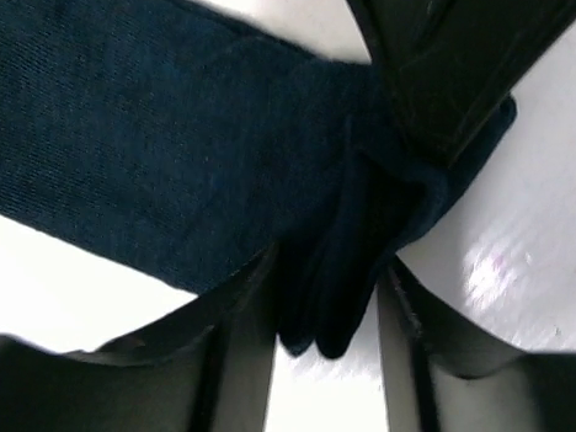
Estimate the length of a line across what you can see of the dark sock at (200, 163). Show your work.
Actual size ≈ 8.5 cm
Endpoints: (164, 281), (245, 23)
Size in the image = √((245 − 164)² + (281 − 23)²) = 270 px
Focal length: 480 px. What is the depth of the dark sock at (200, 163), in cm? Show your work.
Depth = focal length × actual size / size in the image = 480 × 8.5 / 270 = 15.1 cm
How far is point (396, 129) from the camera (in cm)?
13.5
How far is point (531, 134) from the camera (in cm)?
14.2
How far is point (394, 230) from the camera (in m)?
0.14
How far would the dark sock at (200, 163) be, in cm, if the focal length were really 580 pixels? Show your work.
Depth = focal length × actual size / size in the image = 580 × 8.5 / 270 = 18.3 cm
